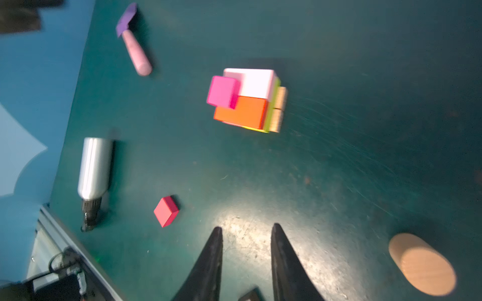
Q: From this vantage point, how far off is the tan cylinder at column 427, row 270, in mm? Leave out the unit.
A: 124
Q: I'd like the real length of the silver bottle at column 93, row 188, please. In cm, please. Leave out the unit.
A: 17.6
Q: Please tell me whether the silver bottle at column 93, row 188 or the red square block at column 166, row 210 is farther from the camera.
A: silver bottle
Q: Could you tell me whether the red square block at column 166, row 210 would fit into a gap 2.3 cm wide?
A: no
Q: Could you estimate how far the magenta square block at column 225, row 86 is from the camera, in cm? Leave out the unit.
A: 18.4
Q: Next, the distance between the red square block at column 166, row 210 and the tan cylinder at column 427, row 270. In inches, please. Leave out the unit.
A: 11.4
